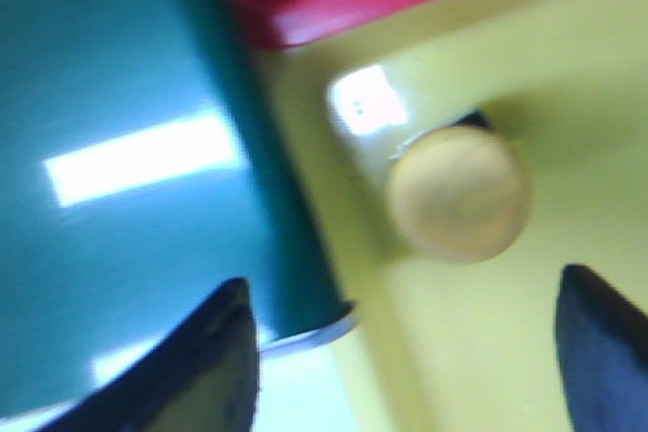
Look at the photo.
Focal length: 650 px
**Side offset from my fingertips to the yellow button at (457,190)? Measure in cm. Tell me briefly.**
Best guess: 1.2 cm right.

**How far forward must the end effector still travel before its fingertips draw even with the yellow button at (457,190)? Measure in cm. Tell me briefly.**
Estimated 5.7 cm.

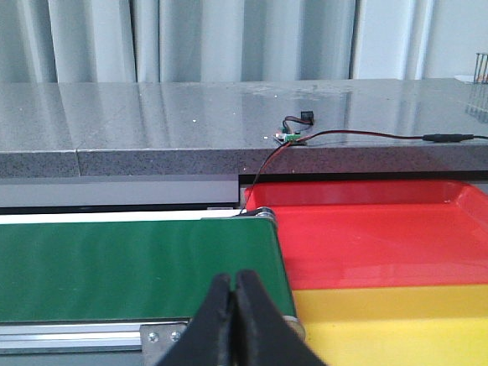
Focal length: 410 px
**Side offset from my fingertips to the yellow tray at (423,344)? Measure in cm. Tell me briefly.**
Best guess: 16.2 cm right.

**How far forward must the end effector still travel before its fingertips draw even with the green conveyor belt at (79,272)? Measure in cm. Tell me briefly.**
Estimated 20.2 cm.

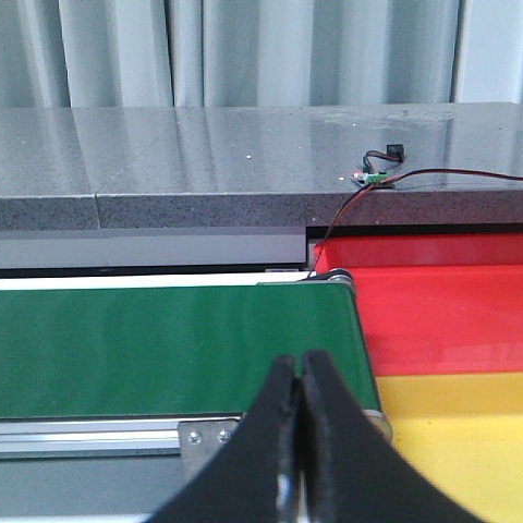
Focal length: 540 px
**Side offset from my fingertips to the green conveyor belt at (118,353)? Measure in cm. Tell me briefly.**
Best guess: 11.8 cm left.

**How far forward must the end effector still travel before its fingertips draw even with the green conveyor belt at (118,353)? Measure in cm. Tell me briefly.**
Estimated 20.2 cm.

